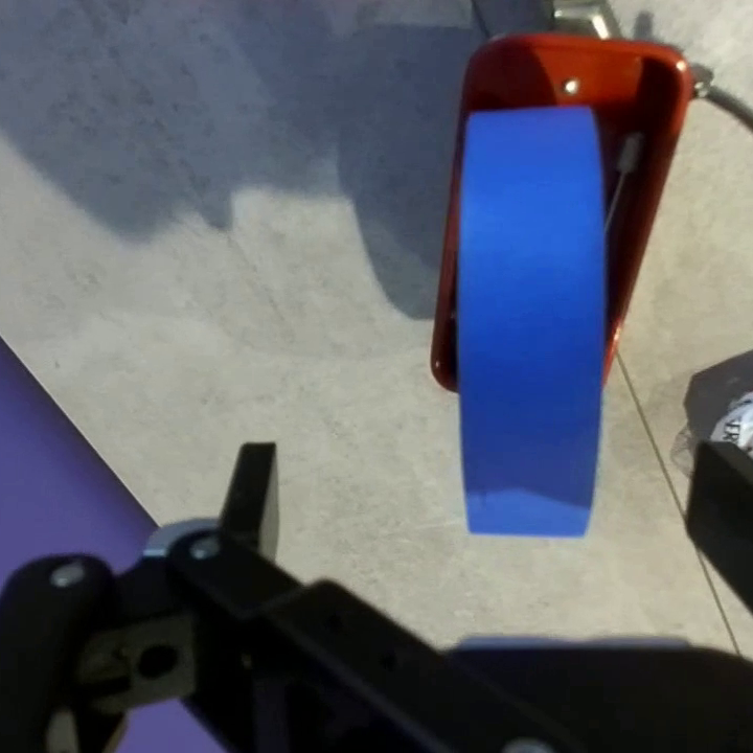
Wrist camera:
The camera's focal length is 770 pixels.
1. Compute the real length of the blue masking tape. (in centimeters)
8.4cm
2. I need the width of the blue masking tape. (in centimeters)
2.4cm
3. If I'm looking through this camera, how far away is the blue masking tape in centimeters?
13.1cm
